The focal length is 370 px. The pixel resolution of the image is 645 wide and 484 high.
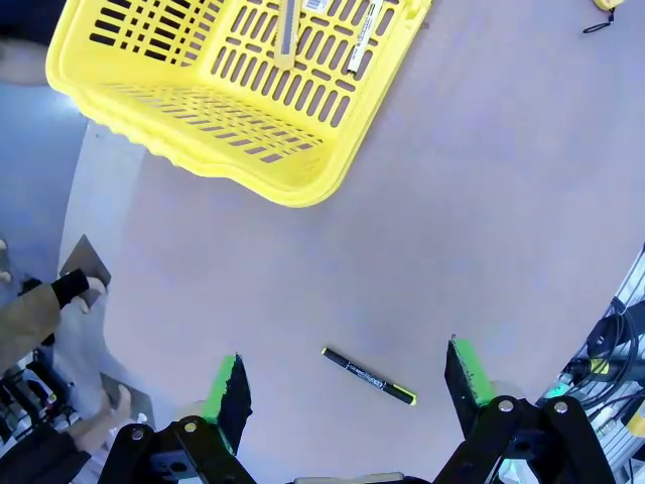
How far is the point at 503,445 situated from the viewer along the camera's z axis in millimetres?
74

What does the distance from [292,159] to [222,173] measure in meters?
0.060

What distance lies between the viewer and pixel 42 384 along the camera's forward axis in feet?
5.817

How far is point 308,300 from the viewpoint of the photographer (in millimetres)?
417

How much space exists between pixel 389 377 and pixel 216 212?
0.287 m

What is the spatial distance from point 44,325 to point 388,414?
157.9 cm

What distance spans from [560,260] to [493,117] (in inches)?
6.83

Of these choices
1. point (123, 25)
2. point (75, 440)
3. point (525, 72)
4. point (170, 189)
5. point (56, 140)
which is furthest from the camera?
point (56, 140)

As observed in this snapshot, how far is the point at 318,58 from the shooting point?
13.46 inches

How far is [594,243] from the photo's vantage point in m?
0.330

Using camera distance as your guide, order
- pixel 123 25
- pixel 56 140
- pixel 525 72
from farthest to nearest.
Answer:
1. pixel 56 140
2. pixel 525 72
3. pixel 123 25

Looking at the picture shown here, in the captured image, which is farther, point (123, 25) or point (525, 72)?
point (525, 72)

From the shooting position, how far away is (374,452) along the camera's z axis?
1.490 ft

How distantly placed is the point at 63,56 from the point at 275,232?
28.2 centimetres

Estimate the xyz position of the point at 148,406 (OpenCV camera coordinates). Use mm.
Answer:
(-959, 901, 1737)

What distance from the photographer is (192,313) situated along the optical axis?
1.501ft

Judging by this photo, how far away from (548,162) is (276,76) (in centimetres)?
30.0

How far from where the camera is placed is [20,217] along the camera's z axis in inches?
67.10

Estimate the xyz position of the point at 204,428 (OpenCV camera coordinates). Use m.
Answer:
(-0.034, 0.053, 0.092)

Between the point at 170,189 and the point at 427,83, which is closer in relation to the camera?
the point at 427,83

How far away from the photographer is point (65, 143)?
1509mm

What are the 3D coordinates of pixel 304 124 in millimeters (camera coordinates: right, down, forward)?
(-16, -123, 360)

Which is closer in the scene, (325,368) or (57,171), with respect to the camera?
(325,368)
